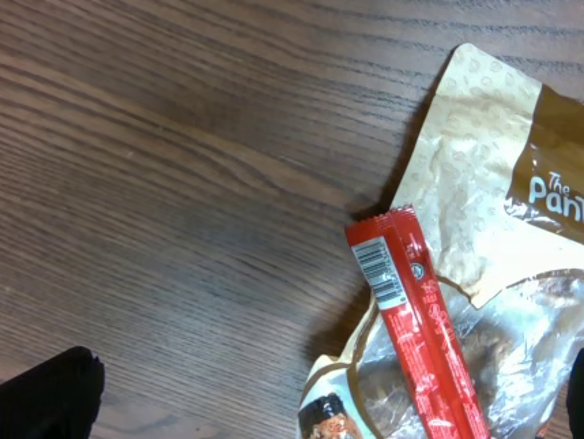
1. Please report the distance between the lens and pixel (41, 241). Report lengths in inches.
roughly 9.2 in
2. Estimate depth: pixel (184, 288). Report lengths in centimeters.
roughly 23.5 cm
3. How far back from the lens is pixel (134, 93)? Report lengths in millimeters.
roughly 207 mm
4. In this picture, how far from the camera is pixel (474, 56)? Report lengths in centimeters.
roughly 18.8 cm
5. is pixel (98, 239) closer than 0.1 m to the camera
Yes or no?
no
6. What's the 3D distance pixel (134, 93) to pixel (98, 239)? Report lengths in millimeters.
roughly 76 mm
